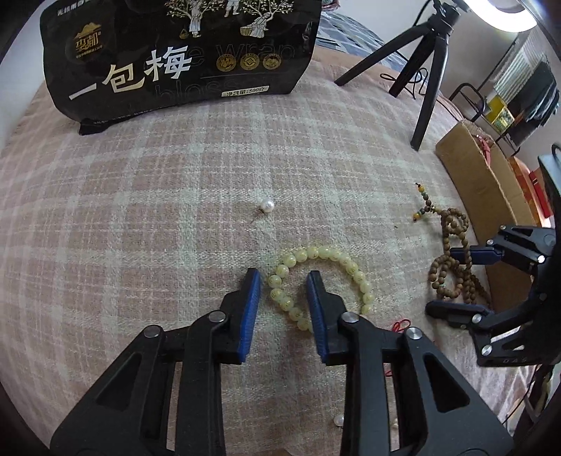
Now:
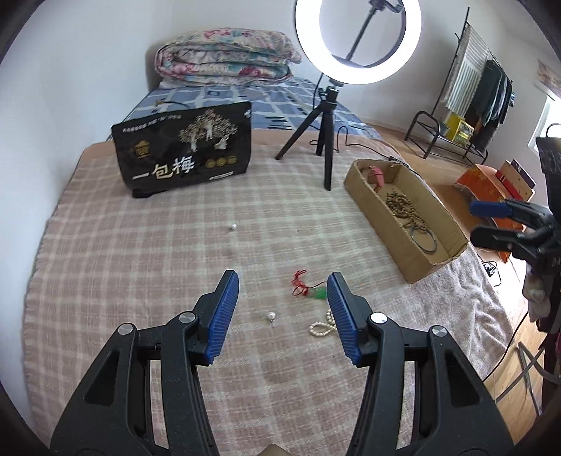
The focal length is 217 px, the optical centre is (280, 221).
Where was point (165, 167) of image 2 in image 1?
[129, 68]
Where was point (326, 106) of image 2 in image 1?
[441, 26]
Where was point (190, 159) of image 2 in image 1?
[184, 51]
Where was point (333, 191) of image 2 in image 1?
[424, 155]
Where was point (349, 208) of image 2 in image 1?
[449, 190]
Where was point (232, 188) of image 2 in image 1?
[267, 115]
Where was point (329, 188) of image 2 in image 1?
[417, 149]
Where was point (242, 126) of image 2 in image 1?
[305, 4]
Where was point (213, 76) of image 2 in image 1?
out of view
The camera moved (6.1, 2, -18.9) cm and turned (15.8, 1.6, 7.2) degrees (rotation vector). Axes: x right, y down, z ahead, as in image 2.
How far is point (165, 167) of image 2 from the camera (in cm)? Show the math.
In image 1: (129, 68)
Lens distortion: too large to triangulate
Estimated depth ≈ 31.4 cm
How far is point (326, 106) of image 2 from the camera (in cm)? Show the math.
In image 1: (441, 26)
Lens distortion: too large to triangulate
Estimated depth ≈ 35.9 cm
